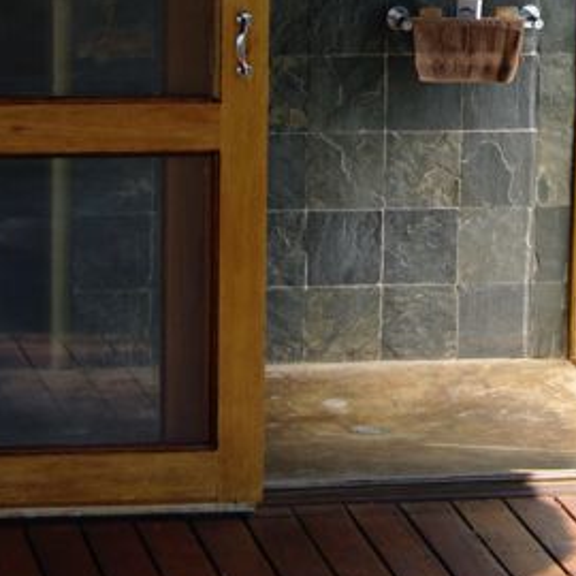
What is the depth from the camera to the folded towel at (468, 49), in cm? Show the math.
Edges: (413, 45), (523, 45)
Actual size across the view ≈ 28.2 cm
Size in the image = 523 − 413 = 110 px
Focal length ≈ 2320 px
Distance from the camera = focal length × actual size / size in the image = 2320 × 28.2 / 110 = 594.8 cm
